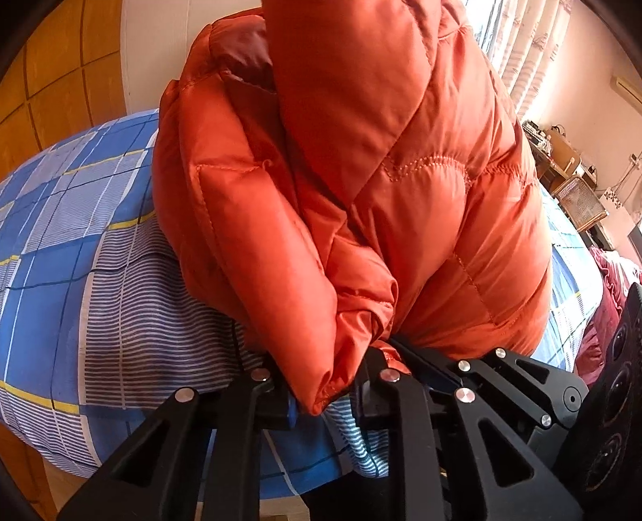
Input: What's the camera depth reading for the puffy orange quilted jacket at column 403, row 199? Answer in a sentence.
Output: It's about 3.2 inches away.
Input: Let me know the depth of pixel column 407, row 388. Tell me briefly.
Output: Somewhere near 2.7 inches.
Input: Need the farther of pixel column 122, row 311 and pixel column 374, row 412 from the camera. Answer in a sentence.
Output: It would be pixel column 122, row 311.
